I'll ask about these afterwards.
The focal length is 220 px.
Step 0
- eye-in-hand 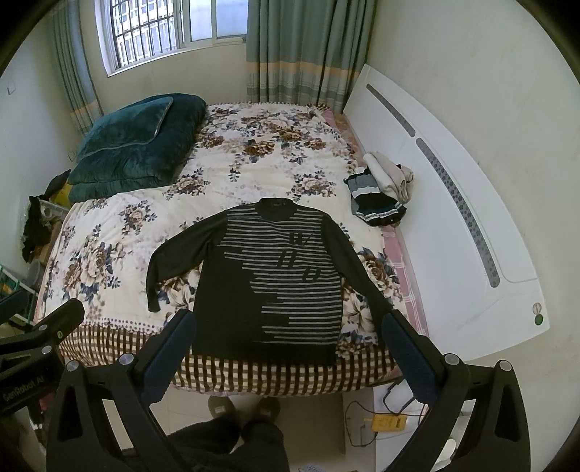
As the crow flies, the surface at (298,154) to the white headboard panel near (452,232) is 79.7 centimetres.
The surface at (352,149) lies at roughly 115.4 centimetres from the camera.
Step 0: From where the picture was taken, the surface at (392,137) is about 94.1 centimetres away.
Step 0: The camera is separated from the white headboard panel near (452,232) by 61.0 centimetres.
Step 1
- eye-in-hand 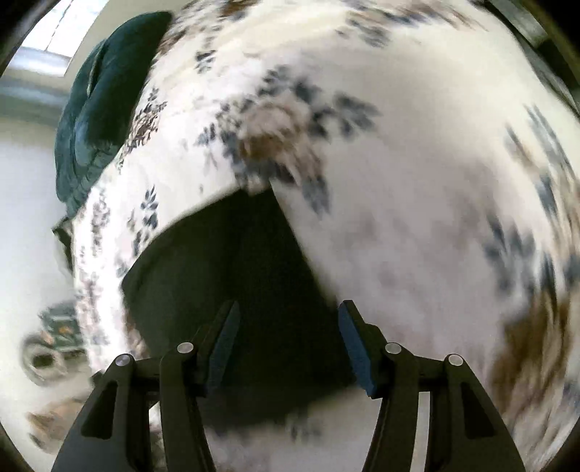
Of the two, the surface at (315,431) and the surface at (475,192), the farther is the surface at (315,431).
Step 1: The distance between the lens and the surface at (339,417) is 10.8 centimetres.
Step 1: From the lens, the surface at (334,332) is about 11.7 centimetres away.
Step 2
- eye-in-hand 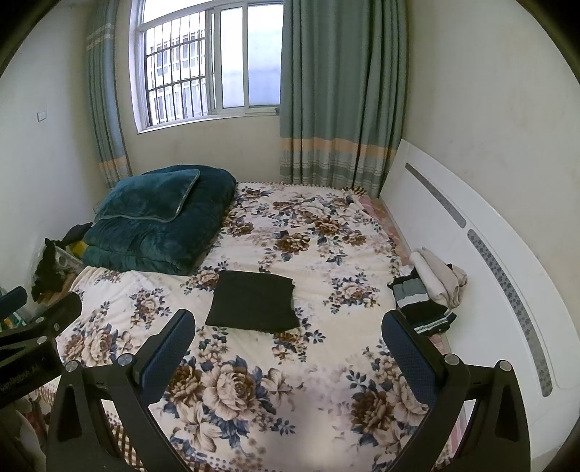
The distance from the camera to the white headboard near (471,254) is 61.8 centimetres.
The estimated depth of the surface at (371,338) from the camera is 68.0 centimetres.
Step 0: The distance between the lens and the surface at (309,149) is 109.9 centimetres.
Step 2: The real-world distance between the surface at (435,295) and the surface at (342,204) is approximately 80.2 centimetres.
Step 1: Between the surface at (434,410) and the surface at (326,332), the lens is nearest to the surface at (434,410).
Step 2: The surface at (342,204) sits 130.3 centimetres from the camera.
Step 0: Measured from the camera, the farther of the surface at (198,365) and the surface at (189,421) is the surface at (189,421).
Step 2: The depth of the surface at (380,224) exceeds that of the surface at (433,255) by 37.6 centimetres.
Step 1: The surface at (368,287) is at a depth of 10.7 centimetres.
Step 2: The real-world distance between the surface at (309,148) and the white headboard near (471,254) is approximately 121.6 centimetres.
